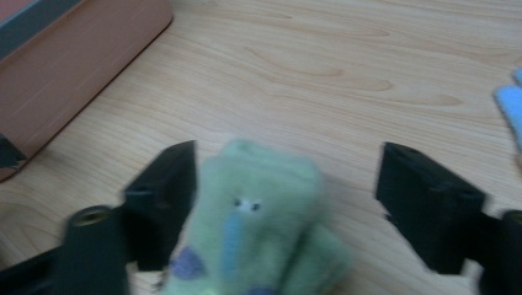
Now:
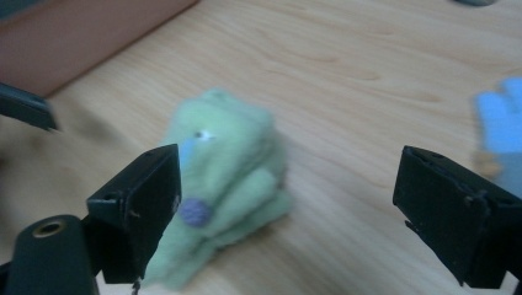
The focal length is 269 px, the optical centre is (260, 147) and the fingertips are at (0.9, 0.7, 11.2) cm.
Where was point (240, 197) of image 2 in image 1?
[307, 269]
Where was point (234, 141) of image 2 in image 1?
[287, 209]
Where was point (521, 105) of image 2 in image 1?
out of view
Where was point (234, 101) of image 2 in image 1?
[262, 150]
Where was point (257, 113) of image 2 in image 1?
[302, 168]
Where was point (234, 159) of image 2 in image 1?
[291, 229]
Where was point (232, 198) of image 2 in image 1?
[297, 273]
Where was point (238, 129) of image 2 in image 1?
[287, 193]
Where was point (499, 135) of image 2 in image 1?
out of view
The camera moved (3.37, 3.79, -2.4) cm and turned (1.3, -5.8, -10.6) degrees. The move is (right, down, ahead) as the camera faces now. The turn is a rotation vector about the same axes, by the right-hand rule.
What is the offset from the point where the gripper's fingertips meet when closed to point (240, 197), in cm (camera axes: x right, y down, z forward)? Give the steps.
In image 1: (307, 269)
Lens distortion: small
Without the rotation = (307, 269) rotated by (-1.3, 5.8, 10.6) degrees = (311, 288)
Parallax in y = 288 − 197 = 91 px
Pixels from centre = 288 − 147 = 141 px
Depth = (focal length × move down − pixels from centre × move ahead) ÷ parallax = (269 × 3.79 − 141 × (-2.4)) ÷ 91 = (1019.51 − (-338.4)) ÷ 91 = 1357.91 ÷ 91 = 14.9 cm
Right of the camera = (x − centre x) × depth ÷ focal length = (240 − 260) × 14.9 ÷ 269 = -1.1 cm
Down from the camera = (y − centre y) × depth ÷ focal length = (197 − 147) × 14.9 ÷ 269 = 2.8 cm
Offset = (right, down, depth) − fingertips = (-1.1, 2.8, 14.9) − (0.9, 0.7, 11.2) = (-2.0, 2.1, 3.7) cm
Between the fingers? no
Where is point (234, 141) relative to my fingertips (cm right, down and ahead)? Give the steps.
In image 1: (287, 209)
Lens distortion: small
Without the rotation = (287, 209) rotated by (-1.3, 5.8, 10.6) degrees = (302, 223)
Parallax in y = 223 − 141 = 82 px
Pixels from centre = 223 − 147 = 76 px
Depth = (focal length × move down − pixels from centre × move ahead) ÷ parallax = (269 × 3.79 − 76 × (-2.4)) ÷ 82 = (1019.51 − (-182.4)) ÷ 82 = 1201.91 ÷ 82 = 14.7 cm
Right of the camera = (x − centre x) × depth ÷ focal length = (234 − 260) × 14.7 ÷ 269 = -1.4 cm
Down from the camera = (y − centre y) × depth ÷ focal length = (141 − 147) × 14.7 ÷ 269 = -0.3 cm
Offset = (right, down, depth) − fingertips = (-1.4, -0.3, 14.7) − (0.9, 0.7, 11.2) = (-2.3, -1.0, 3.5) cm
Between the fingers? no
